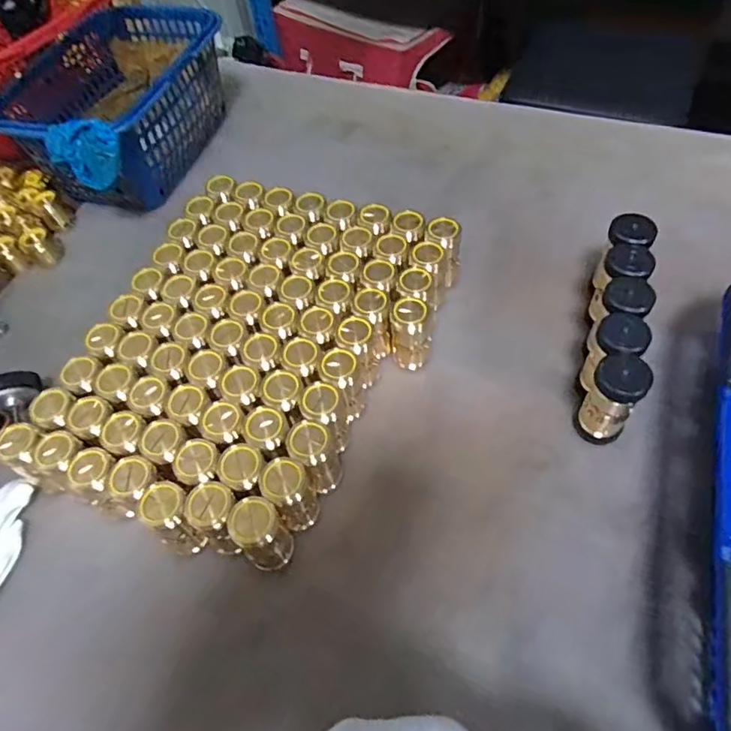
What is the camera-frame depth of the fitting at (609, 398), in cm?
40.1
